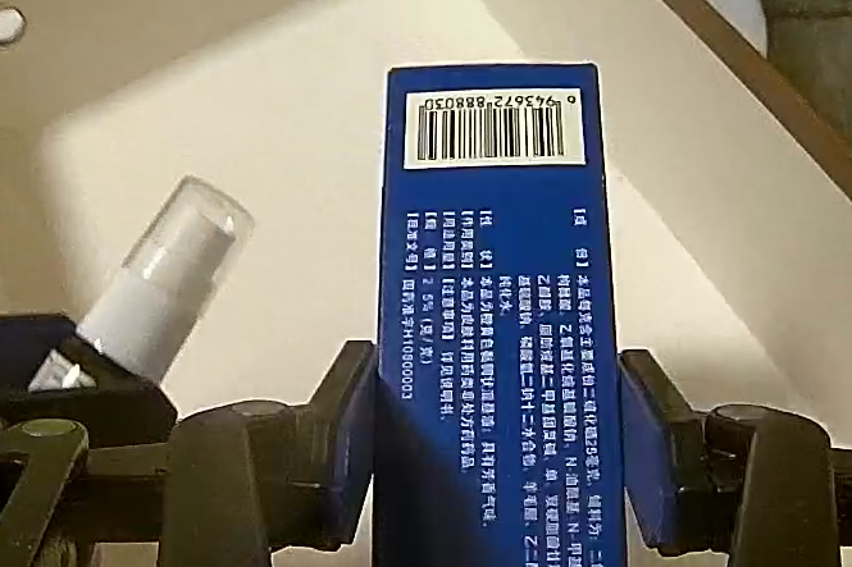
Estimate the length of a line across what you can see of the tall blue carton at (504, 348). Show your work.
Real size: about 3.4 cm
Edges: (378, 350), (615, 347)
Size in pixels = sqrt((615 - 378)^2 + (350 - 347)^2) = 237 px
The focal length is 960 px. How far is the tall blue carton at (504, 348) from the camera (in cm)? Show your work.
Distance from the camera = focal length * real size / size in pixels = 960 * 3.4 / 237 = 13.8 cm
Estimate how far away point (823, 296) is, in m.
0.249
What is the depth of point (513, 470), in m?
0.125
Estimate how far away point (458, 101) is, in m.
0.158
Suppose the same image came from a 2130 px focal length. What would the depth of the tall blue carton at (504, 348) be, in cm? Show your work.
Distance from the camera = focal length * real size / size in pixels = 2130 * 3.4 / 237 = 30.6 cm
